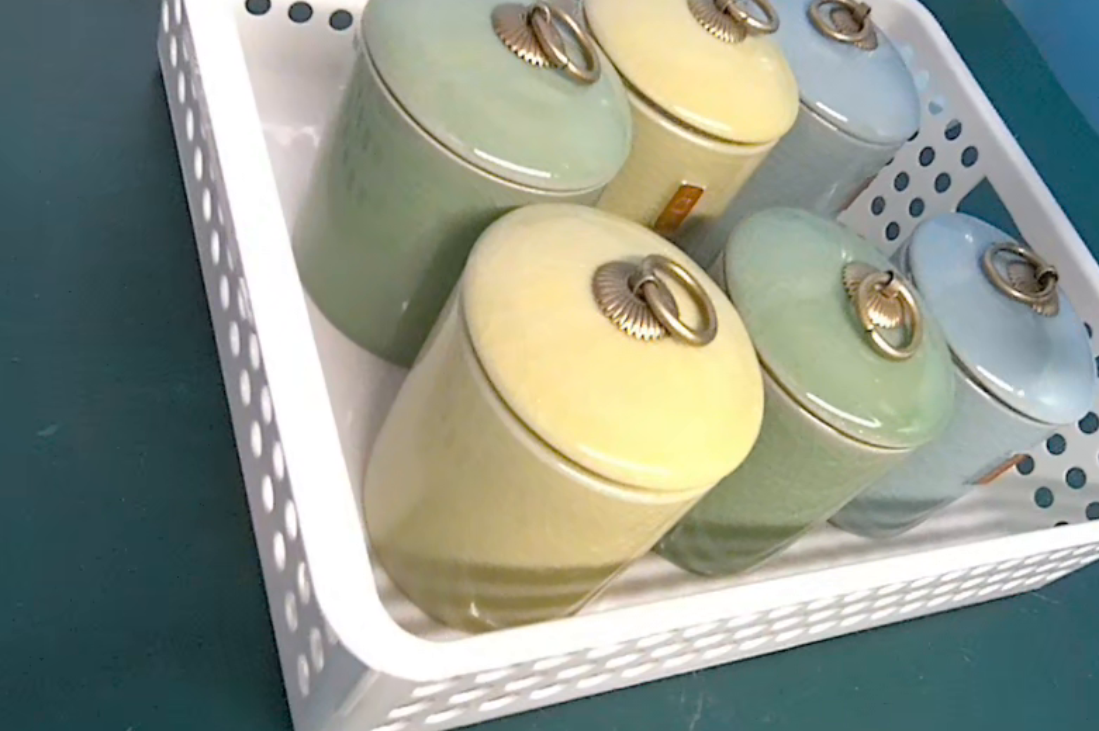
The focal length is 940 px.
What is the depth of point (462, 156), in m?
0.234
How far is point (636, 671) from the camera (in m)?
0.258
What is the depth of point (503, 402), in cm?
19.9
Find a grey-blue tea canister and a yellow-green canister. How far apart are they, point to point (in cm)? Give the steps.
Grey-blue tea canister: at (1001, 312), depth ≈ 28.3 cm
Yellow-green canister: at (579, 401), depth ≈ 19.8 cm
Gap across the image ≈ 13.1 cm
Depth gap = 28.3 − 19.8 = 8.5 cm
Distance = √(gap across the image² + depth gap²) = √(13.1² + 8.5²) = 15.6 cm
